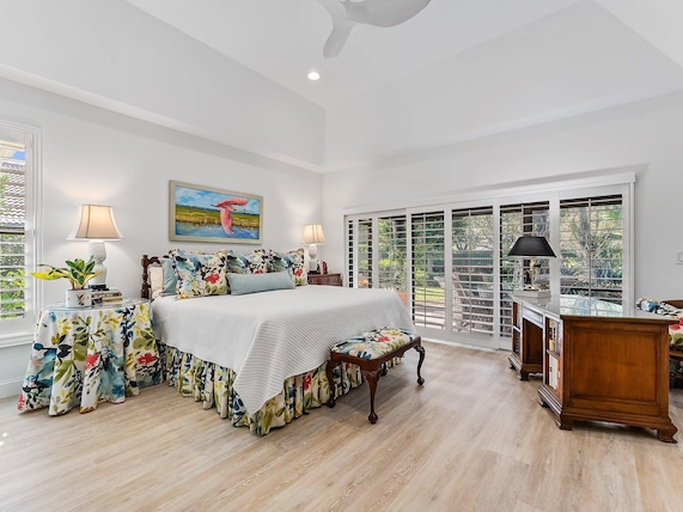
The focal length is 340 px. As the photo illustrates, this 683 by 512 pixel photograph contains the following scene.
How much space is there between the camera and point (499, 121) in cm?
365

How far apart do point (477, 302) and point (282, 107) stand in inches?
140

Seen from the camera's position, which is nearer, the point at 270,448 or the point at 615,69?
the point at 270,448

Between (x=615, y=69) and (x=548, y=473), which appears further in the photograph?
(x=615, y=69)

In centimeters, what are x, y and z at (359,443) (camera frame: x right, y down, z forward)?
(11, 115, 206)

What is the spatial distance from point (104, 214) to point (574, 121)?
466cm

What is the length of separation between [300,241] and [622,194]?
393 centimetres

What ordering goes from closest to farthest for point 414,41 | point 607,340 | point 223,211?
point 607,340 < point 414,41 < point 223,211

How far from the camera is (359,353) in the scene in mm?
2365

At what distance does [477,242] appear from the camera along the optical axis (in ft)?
13.5

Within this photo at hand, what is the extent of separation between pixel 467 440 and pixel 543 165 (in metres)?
3.02

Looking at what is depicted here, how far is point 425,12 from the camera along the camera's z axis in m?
3.07

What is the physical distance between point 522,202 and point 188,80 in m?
3.84

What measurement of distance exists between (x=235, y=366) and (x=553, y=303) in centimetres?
257

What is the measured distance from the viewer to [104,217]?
9.66 feet

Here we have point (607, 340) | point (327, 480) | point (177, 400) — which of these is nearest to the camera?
point (327, 480)

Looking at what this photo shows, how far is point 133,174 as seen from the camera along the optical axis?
11.2 feet

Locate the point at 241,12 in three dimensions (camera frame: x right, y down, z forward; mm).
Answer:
(-928, -2250, 3104)

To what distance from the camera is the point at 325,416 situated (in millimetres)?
2404

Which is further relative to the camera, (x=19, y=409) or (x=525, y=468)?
(x=19, y=409)

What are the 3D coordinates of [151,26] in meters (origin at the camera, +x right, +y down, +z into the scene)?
(-1.76, -2.12, 3.11)

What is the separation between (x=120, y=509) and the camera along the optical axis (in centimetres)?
151

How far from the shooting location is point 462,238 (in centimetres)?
421
